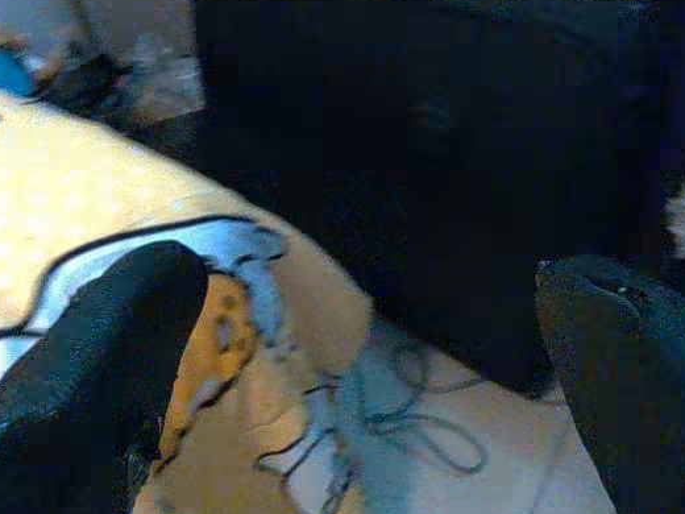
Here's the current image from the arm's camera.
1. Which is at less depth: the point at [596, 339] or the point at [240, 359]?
the point at [596, 339]
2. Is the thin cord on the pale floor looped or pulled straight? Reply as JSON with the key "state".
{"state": "looped"}
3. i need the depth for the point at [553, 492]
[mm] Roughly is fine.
838 mm
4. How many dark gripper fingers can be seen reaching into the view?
There are two dark gripper fingers.
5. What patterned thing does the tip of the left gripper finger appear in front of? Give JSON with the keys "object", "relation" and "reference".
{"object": "left gripper finger", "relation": "in front of", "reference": "patterned fabric with blue, orange and black shapes"}
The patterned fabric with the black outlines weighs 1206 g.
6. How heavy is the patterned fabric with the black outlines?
1206 g
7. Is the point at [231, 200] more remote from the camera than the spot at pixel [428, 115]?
no
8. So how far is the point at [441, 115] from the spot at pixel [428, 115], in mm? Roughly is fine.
19 mm
